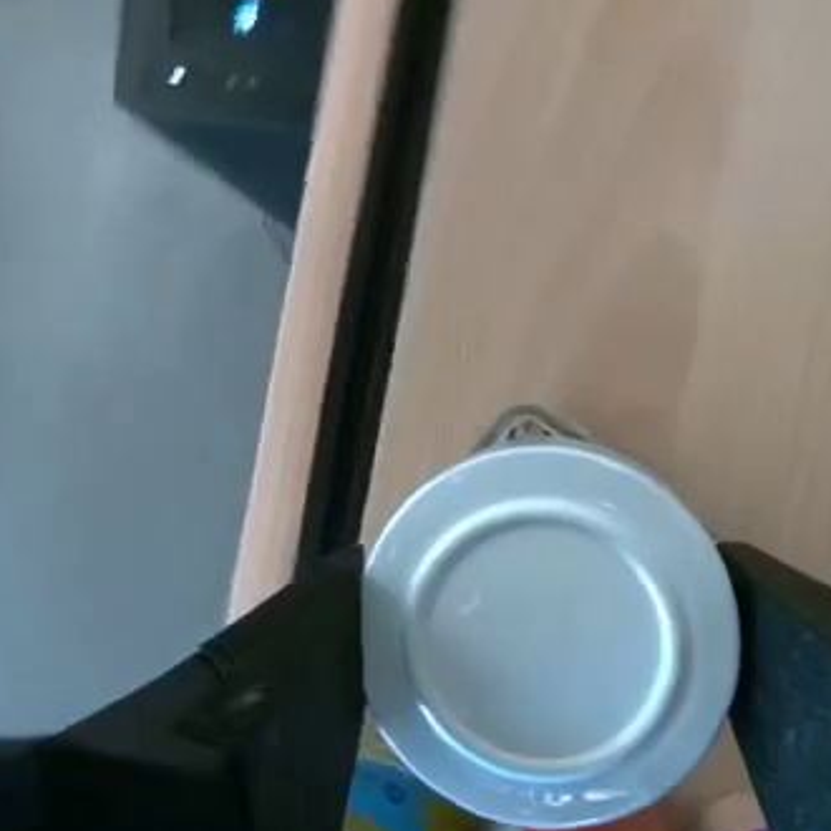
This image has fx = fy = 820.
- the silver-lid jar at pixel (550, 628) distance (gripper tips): 2.0 centimetres
